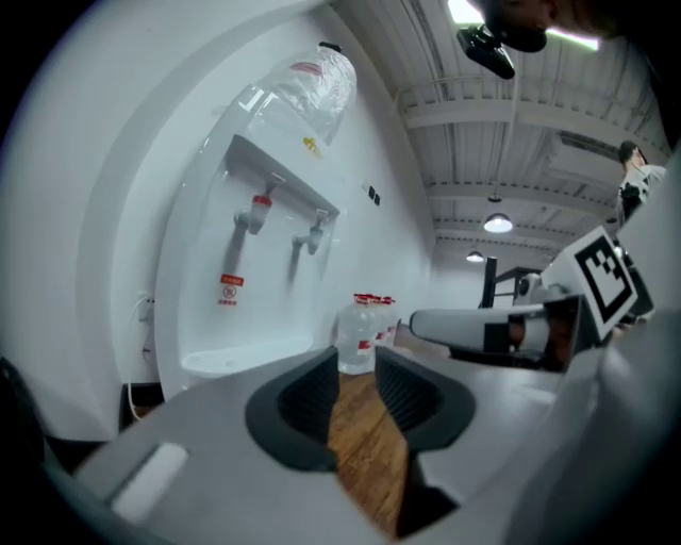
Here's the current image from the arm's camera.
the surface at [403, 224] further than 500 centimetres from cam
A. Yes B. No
B.
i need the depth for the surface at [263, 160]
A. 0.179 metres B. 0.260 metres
A.
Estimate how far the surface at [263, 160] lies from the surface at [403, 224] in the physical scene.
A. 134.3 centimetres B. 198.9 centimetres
B.
